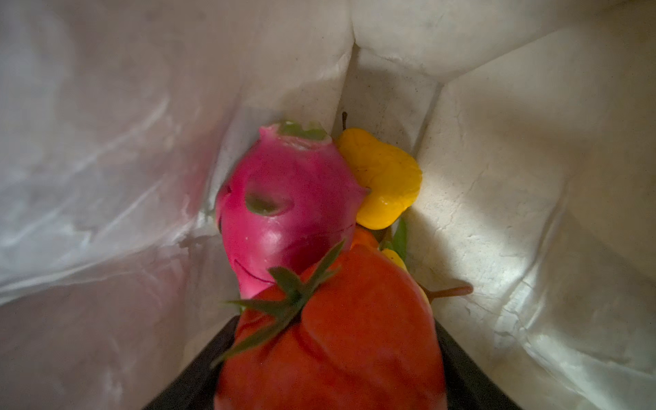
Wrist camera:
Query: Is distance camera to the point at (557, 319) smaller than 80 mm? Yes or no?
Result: No.
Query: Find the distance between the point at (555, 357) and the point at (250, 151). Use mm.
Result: Roughly 194 mm in a straight line.
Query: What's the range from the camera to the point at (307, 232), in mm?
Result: It's about 115 mm away.
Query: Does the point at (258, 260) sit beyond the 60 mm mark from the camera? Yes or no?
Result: Yes.
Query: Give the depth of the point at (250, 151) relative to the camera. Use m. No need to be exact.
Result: Roughly 0.13 m from the viewpoint.
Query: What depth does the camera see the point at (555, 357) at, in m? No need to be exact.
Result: Close to 0.12 m.
